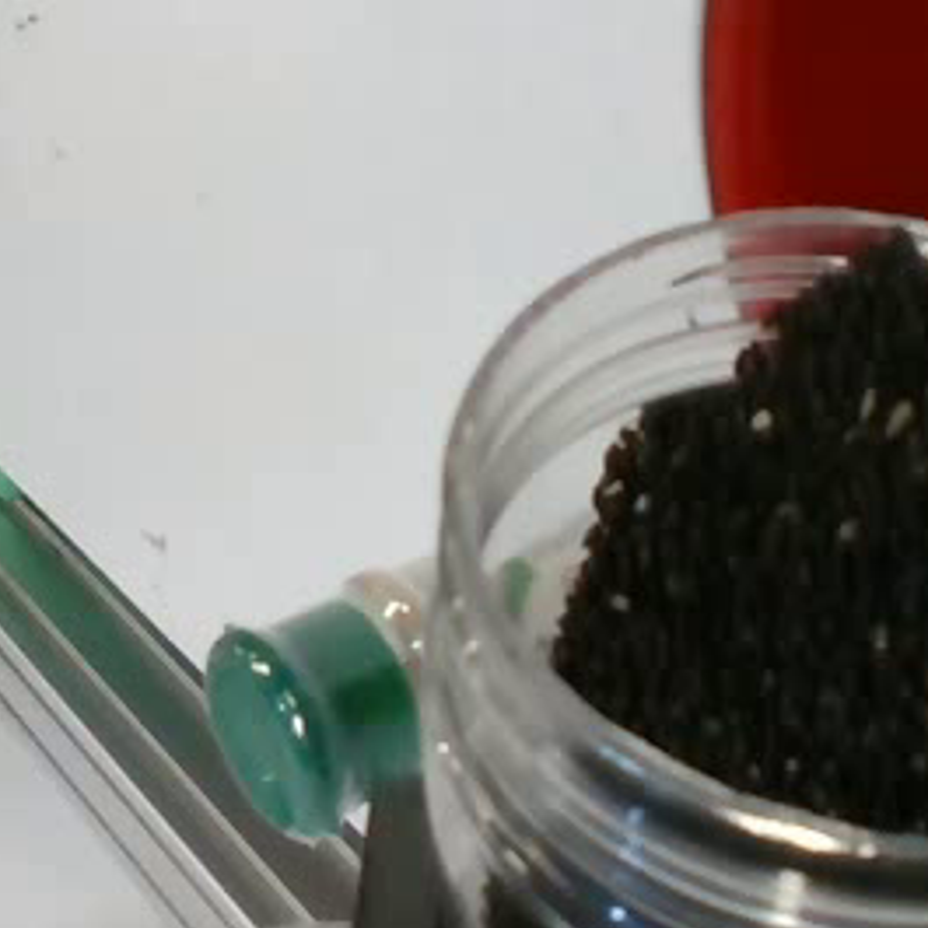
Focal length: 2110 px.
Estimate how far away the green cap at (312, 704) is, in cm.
34.8
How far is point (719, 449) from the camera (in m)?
0.169
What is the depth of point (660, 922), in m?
0.138
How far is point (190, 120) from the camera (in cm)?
52.5
